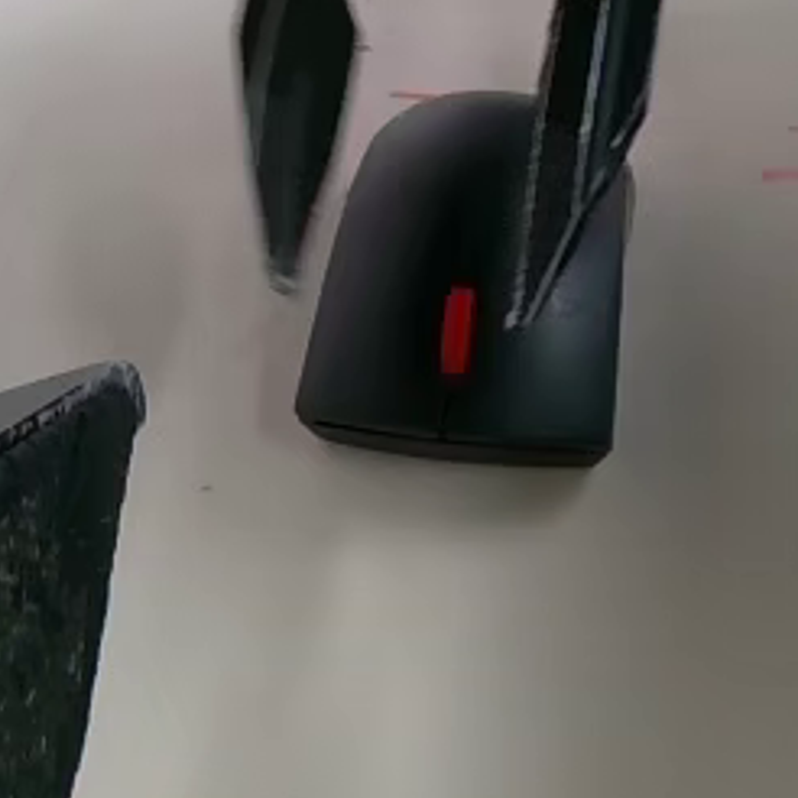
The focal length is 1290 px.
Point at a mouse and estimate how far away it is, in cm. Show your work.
Position in the image: (420, 368)
Edge pixels: (328, 260), (621, 292)
Size in pixels = sqrt((621 - 328)**2 + (292 - 260)**2) = 295 px
True size ~ 6.0 cm
Depth = focal length * true size / size in pixels = 1290 * 6.0 / 295 = 26.2 cm
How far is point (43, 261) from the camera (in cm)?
27.8
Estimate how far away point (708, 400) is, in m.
0.245
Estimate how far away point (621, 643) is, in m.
0.205
